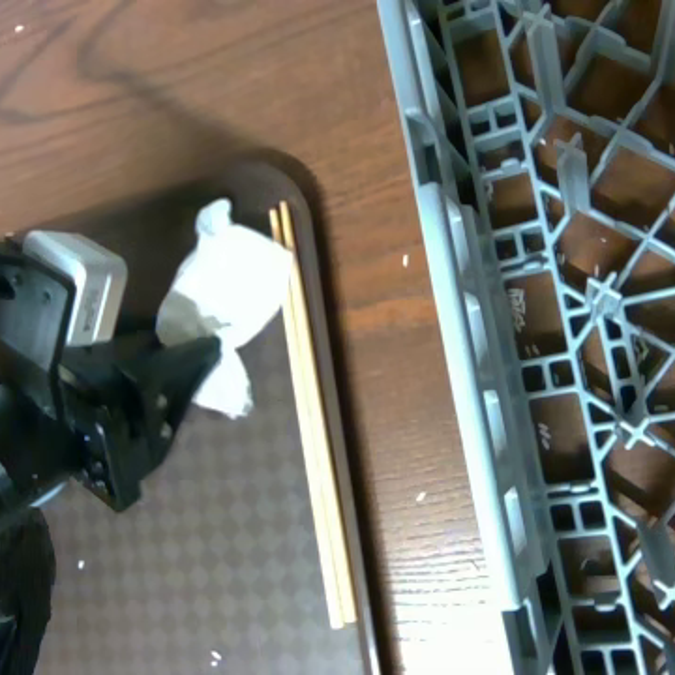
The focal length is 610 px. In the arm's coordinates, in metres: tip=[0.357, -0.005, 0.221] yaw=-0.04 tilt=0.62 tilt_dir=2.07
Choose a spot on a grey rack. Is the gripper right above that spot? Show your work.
Grey rack: pixel (584, 629)
Spot straight below the gripper: (502, 465)
Offset right in the picture ~ 0.025 m
Offset up in the picture ~ -0.083 m
Picture right, in the arm's axes = (cos(yaw), sin(yaw)) = (cos(-0.04), sin(-0.04)) = (0.999, -0.040)
Picture up, in the arm's axes = (-sin(yaw), cos(yaw)) = (0.040, 0.999)
Move = offset right * picture right + offset up * picture up = 0.025 * (0.999, -0.040) + (-0.083) * (0.040, 0.999) = (0.022, -0.084) m
Goal = tip + move = (0.357, -0.005) + (0.022, -0.084) = (0.379, -0.089) m
Distance to move = sqrt(0.022**2 + (-0.084)**2) = 0.087 m
Lined up (within 0.02 m)? 0.087 >= 0.02, so no
